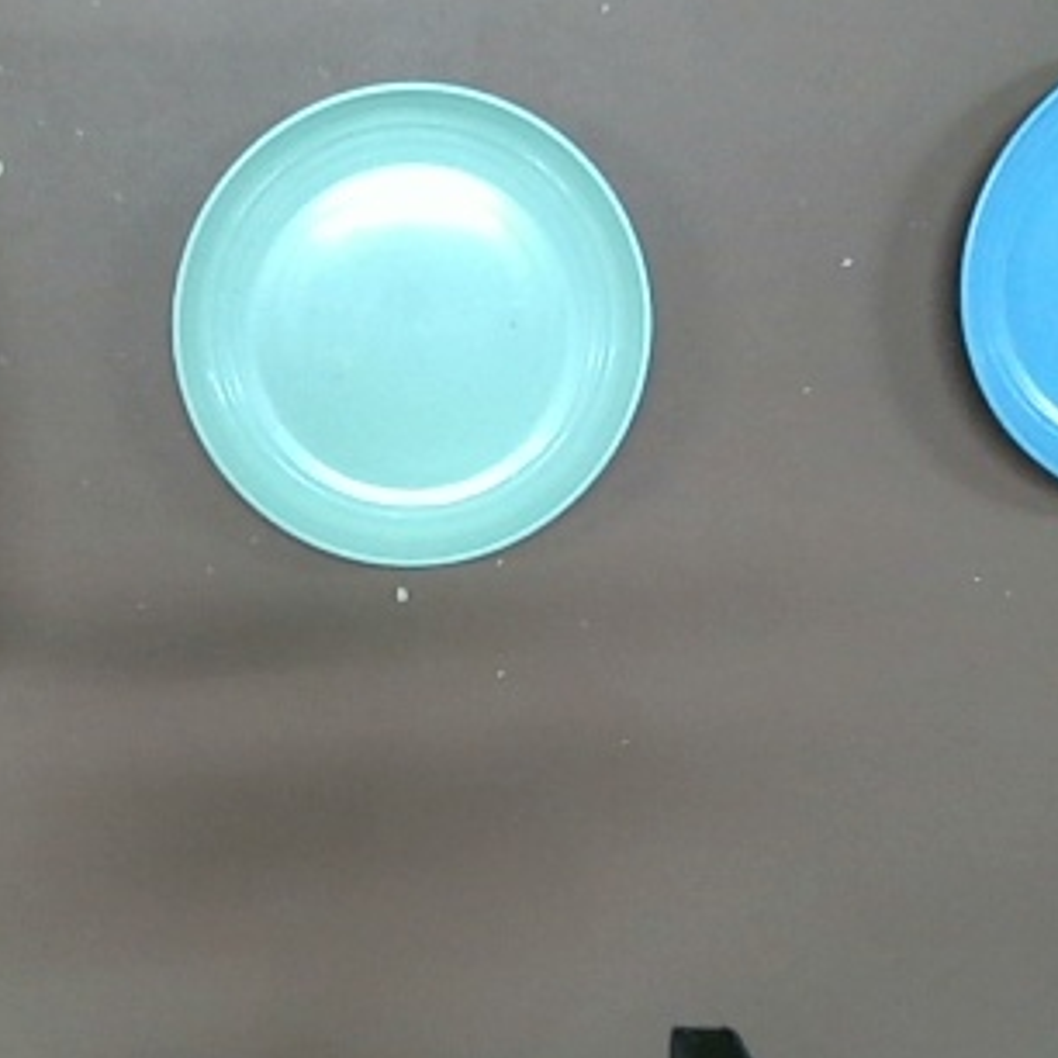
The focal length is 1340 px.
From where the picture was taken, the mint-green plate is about 0.57 meters away.
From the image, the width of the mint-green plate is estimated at 0.20 meters.
